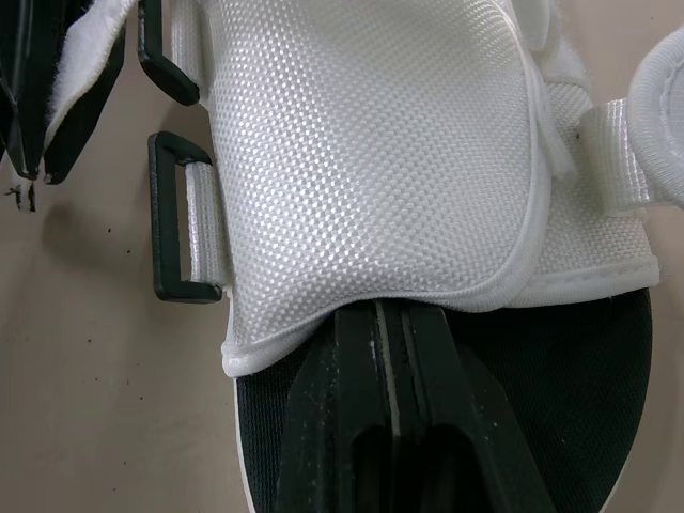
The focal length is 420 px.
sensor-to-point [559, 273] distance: 9 cm
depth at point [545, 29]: 11 cm
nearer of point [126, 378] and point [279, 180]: point [279, 180]
